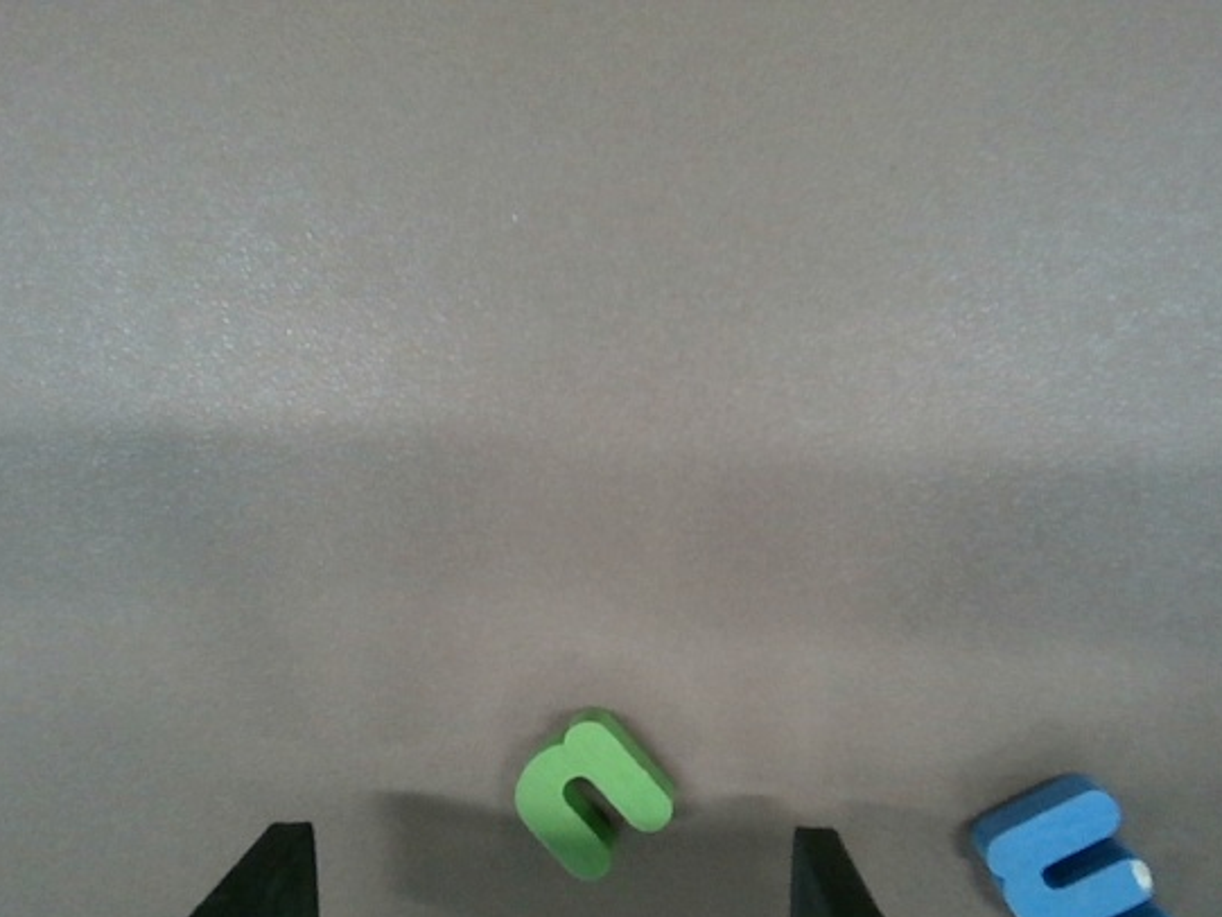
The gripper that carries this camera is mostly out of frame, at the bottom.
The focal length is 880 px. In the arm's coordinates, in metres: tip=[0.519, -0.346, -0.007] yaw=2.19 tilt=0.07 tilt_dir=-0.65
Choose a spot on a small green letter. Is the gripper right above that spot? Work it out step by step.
Small green letter: at (597, 755)
Going straight down, the gripper lands at: (554, 879)
Offset right in the image ≈ 0.010 m
Offset up in the image ≈ 0.027 m
Image right, in the arm's axes = (cos(yaw), sin(yaw)) = (cos(2.19), sin(2.19)) = (-0.580, 0.814)
Image up, in the arm's axes = (-sin(yaw), cos(yaw)) = (-0.814, -0.580)
Move = offset right × image right + offset up × image up = 0.010 × (-0.580, 0.814) + 0.027 × (-0.814, -0.580) = (-0.028, -0.008) m
New position = tip + move = (0.519, -0.346) + (-0.028, -0.008) = (0.491, -0.354) m
Distance to move = √((-0.028)² + (-0.008)²) = 0.029 m
Lined up (within 0.02 m)? 0.029 ≥ 0.02, so no
